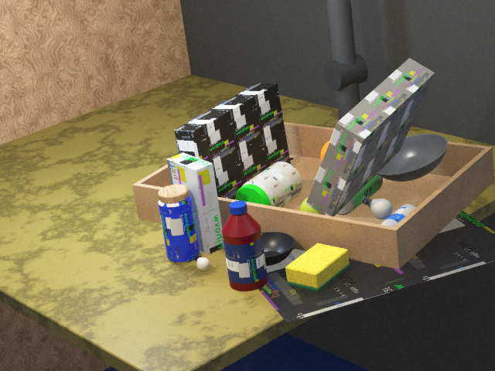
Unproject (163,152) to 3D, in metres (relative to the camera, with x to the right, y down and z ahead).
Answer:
(-0.196, -0.077, 2.637)

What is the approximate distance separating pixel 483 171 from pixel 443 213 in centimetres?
17.5

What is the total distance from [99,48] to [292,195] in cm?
95.6

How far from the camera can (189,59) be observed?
3.171 m

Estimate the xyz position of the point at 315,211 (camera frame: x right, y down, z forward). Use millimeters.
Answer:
(127, 49, 2111)

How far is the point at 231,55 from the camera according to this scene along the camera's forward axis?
9.893 ft

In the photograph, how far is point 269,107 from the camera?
7.724ft

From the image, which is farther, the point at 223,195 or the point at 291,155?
the point at 291,155

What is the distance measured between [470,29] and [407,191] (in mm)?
387

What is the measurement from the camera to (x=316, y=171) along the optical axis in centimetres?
240.7

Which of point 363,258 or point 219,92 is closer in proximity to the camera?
point 363,258

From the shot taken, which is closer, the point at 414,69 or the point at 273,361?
the point at 414,69

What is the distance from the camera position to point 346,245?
2008 millimetres

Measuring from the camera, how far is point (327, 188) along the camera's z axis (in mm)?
2028

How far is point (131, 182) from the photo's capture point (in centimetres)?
249.3

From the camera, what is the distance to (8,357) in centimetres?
298.8

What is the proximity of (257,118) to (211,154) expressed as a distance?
0.546ft
